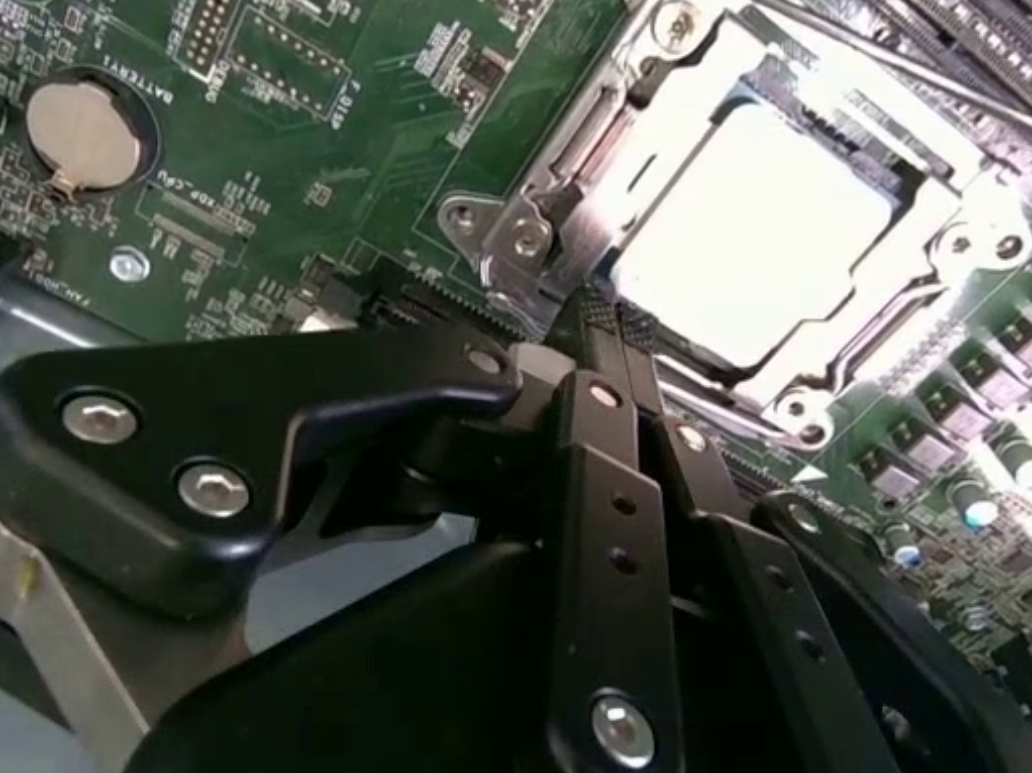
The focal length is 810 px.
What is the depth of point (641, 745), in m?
0.062
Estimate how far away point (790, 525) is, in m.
0.114
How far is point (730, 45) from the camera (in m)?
0.133
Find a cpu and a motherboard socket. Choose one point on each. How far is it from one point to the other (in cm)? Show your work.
Cpu: at (760, 218), depth ≈ 14.9 cm
Motherboard socket: at (534, 218), depth ≈ 15.2 cm
Offset in the image plane ≈ 4.2 cm
Depth offset = 15.2 - 14.9 = 0.3 cm
Straight-line distance = sqrt(offset in the image plane^2 + depth offset^2) = sqrt(4.2^2 + 0.3^2) = 4.2 cm
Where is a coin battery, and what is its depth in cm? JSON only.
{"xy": [71, 134], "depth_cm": 14.3}
